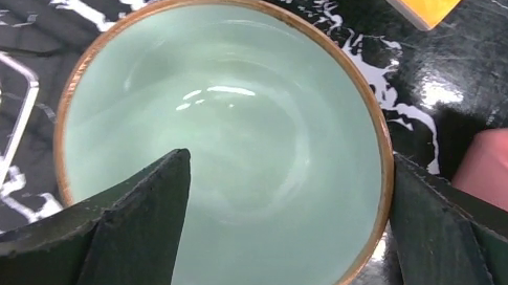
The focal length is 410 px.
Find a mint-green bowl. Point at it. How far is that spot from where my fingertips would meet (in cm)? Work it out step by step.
Where the fingertips would meet: pixel (284, 166), depth ≈ 14.9 cm
Mint-green bowl: pixel (223, 77), depth ≈ 16.3 cm
Ahead = object depth - fingertip depth = 16.3 - 14.9 = 1.4 cm
Right of the fingertips ≈ -2.4 cm
Down from the fingertips ≈ -3.3 cm
Straight-line distance = √(ahead² + right² + down²) = √(1.4² + (-2.4)² + (-3.3)²) = 4.3 cm
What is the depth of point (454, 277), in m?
0.09
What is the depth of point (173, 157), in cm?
13.9
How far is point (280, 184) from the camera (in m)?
0.17
